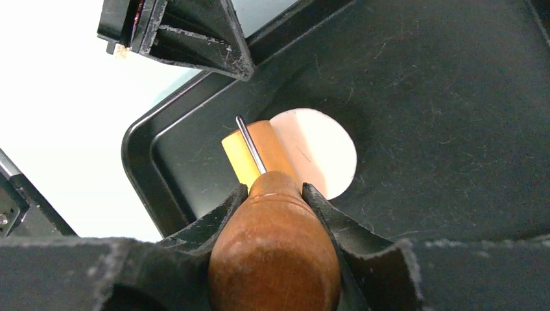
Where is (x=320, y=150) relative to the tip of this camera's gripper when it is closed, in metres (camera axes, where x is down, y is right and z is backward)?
(-0.022, 0.034, -0.067)

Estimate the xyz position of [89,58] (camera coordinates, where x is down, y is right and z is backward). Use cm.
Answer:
(-9.8, -18.8, -27.7)

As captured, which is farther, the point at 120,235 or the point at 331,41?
the point at 120,235

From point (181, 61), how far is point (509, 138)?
0.746 feet

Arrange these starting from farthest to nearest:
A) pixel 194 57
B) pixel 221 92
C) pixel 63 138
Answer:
pixel 63 138 > pixel 221 92 > pixel 194 57

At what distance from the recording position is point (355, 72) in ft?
0.684

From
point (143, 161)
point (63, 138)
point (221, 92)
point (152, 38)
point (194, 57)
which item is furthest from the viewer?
point (63, 138)

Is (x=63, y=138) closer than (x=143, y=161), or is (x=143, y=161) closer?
(x=143, y=161)

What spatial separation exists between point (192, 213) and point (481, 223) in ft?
0.806

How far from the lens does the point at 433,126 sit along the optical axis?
20.1cm

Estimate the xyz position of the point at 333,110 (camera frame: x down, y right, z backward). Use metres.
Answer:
(-0.036, 0.044, -0.219)

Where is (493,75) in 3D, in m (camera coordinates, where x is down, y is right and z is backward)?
(-0.054, 0.145, -0.185)

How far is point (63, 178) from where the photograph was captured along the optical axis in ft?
1.052

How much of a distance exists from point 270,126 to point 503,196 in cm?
17.4

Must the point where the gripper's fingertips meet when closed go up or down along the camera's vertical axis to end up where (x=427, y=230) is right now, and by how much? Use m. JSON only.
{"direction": "down", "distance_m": 0.040}

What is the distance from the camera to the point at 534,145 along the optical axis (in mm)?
185

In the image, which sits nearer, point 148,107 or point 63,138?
point 148,107

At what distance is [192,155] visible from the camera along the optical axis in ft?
0.863

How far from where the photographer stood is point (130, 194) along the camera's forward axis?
0.297m

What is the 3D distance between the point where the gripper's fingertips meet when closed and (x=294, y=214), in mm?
81

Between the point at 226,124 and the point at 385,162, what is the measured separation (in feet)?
0.447

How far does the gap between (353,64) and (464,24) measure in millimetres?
74

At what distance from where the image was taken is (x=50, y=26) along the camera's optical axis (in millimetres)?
282

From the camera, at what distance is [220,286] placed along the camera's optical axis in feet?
0.102

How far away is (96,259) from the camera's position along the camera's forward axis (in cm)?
3.3

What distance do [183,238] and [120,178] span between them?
25.4cm

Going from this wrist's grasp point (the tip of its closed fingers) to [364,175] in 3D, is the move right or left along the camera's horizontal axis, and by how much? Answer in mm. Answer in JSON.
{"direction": "right", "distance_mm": 70}
